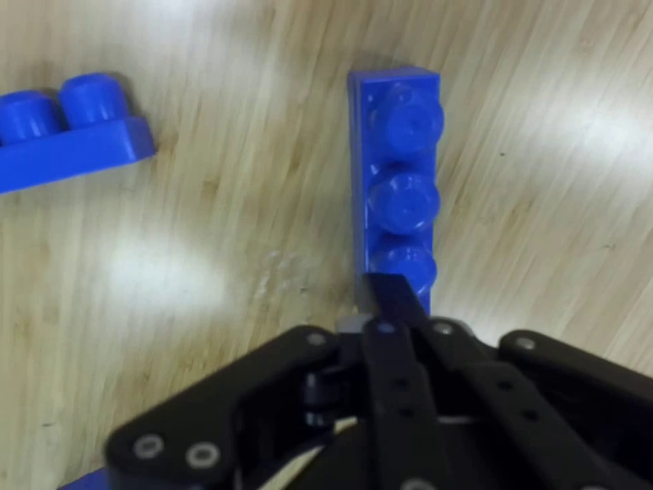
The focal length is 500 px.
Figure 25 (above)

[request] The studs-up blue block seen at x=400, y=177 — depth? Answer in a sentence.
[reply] That's 197 millimetres.
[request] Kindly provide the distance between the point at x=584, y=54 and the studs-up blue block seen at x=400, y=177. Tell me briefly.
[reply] Straight line: 114 millimetres.
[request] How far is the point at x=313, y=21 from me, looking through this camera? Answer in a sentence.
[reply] I'd say 220 millimetres.
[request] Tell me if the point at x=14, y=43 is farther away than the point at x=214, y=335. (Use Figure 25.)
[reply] nope
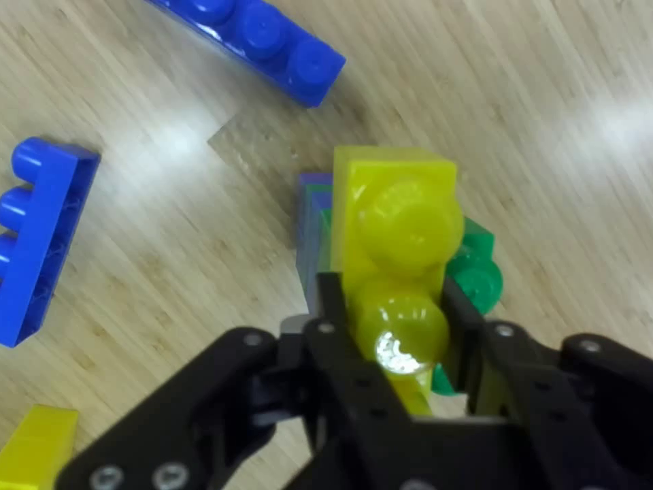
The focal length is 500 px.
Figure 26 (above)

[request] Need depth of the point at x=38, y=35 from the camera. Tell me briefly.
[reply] Approximately 283 millimetres.
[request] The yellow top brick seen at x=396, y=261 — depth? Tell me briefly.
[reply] Looks like 143 millimetres.
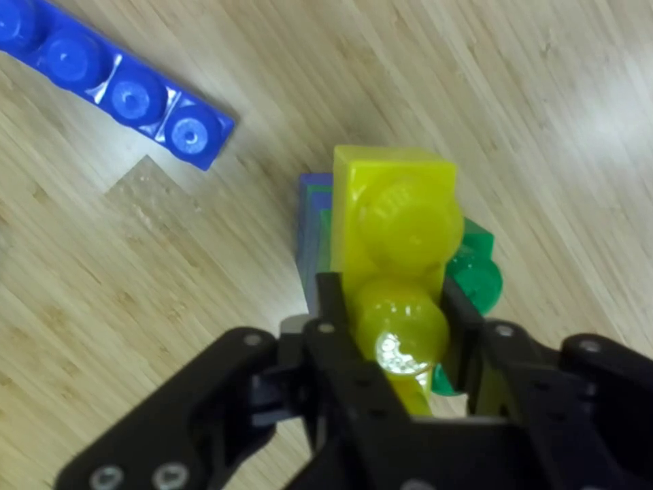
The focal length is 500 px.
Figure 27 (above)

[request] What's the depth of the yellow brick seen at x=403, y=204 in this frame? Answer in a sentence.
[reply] The yellow brick seen at x=403, y=204 sits about 140 millimetres away.
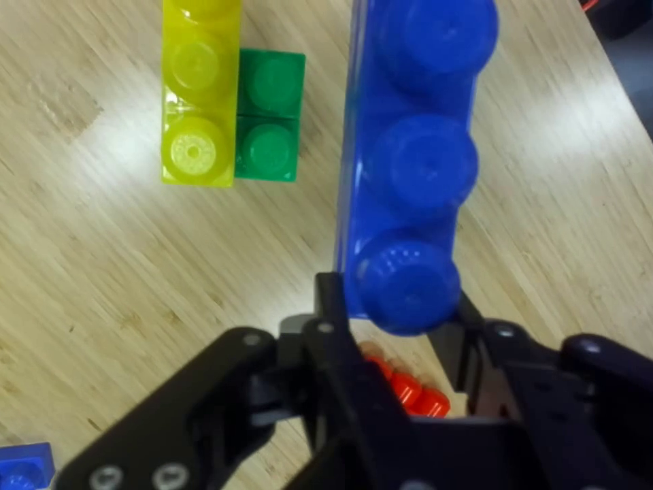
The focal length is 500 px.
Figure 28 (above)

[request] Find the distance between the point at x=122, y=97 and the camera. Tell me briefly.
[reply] Around 354 millimetres.
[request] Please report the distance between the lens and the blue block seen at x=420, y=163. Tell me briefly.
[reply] Roughly 131 millimetres from the viewpoint.
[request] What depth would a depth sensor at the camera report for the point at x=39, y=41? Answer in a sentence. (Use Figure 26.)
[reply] It's about 284 millimetres away.
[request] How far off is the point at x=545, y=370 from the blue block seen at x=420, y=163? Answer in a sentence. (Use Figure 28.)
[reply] I'd say 57 millimetres.
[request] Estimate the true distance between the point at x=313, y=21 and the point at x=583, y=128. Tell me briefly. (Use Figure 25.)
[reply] Close to 140 millimetres.
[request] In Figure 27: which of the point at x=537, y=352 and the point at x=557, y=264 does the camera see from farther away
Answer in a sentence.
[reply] The point at x=557, y=264 is the more distant one.
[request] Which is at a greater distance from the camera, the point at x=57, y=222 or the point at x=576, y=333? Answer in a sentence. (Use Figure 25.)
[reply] It's the point at x=576, y=333.
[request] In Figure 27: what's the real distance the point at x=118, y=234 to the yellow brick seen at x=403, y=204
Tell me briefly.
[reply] Roughly 224 millimetres.
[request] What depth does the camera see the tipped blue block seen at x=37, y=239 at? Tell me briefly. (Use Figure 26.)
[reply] Estimated at 282 millimetres.
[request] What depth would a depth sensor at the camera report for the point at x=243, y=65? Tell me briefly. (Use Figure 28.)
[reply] Roughly 221 millimetres from the viewpoint.
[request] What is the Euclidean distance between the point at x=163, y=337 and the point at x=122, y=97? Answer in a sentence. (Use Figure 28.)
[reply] I'd say 191 millimetres.
